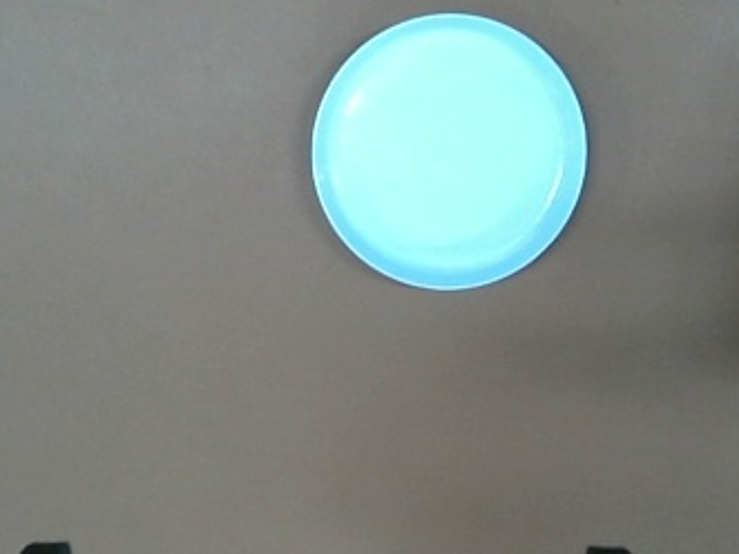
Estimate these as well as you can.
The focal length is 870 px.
Distance of the point at x=690, y=94 from the lens?
A) 118.4cm
B) 29.1cm
C) 58.7cm
D) 238.7cm
C
80cm — is the point at x=677, y=25 closer than that to the camera?
A) No
B) Yes
B
Say the depth of the point at x=324, y=514.
A) 40.2cm
B) 65.3cm
B
How long would a straight line from the point at x=231, y=34 to the point at x=215, y=240 be?
A) 29.3cm
B) 20.5cm
C) 14.3cm
D) 10.0cm
C
please estimate depth for the point at x=215, y=240
A) 62.0cm
B) 28.6cm
A
Find the depth of the point at x=653, y=287.
A) 61.2cm
B) 86.5cm
A
